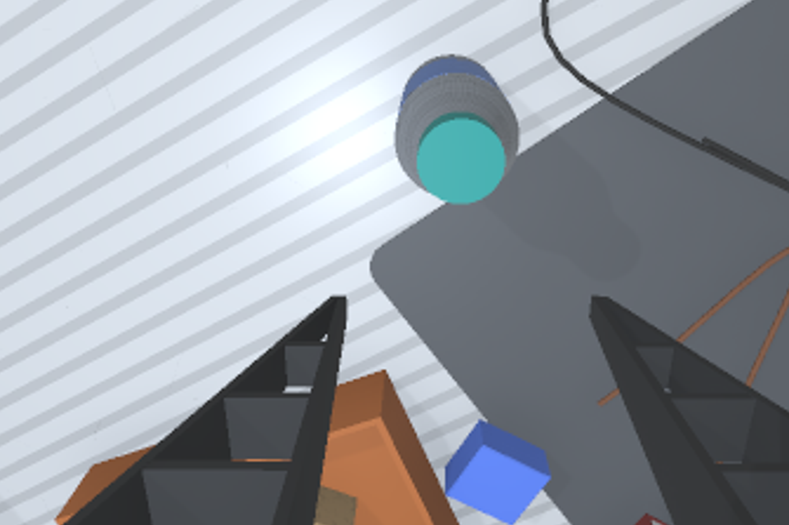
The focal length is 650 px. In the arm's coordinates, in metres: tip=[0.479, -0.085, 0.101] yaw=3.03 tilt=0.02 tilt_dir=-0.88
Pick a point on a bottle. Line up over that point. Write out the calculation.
Bottle: pixel (458, 137)
Going straight down, the gripper lands at: (450, 162)
Offset right in the image ≈ 0.003 m
Offset up in the image ≈ 0.008 m
Image right, in the arm's axes = (cos(yaw), sin(yaw)) = (cos(3.03), sin(3.03)) = (-0.994, 0.111)
Image up, in the arm's axes = (-sin(yaw), cos(yaw)) = (-0.111, -0.994)
Move = offset right · image right + offset up · image up = 0.003 · (-0.994, 0.111) + 0.008 · (-0.111, -0.994) = (-0.004, -0.008) m
Target = tip + move = (0.479, -0.085) + (-0.004, -0.008) = (0.475, -0.093) m
Distance to move = √((-0.004)² + (-0.008)²) = 0.009 m
Lined up already (within 0.02 m)? 0.009 < 0.02, so yes
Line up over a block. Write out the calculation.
Block: pixel (495, 472)
Going straight down, the gripper lands at: (450, 162)
Offset right in the image ≈ 0.032 m
Offset up in the image ≈ -0.203 m
Image right, in the arm's axes = (cos(yaw), sin(yaw)) = (cos(3.03), sin(3.03)) = (-0.994, 0.111)
Image up, in the arm's axes = (-sin(yaw), cos(yaw)) = (-0.111, -0.994)
Move = offset right · image right + offset up · image up = 0.032 · (-0.994, 0.111) + (-0.203) · (-0.111, -0.994) = (-0.009, 0.205) m
Target = tip + move = (0.479, -0.085) + (-0.009, 0.205) = (0.470, 0.120) m
Distance to move = √((-0.009)² + 0.205²) = 0.205 m
Lined up already (within 0.02 m)? 0.205 ≥ 0.02, so no
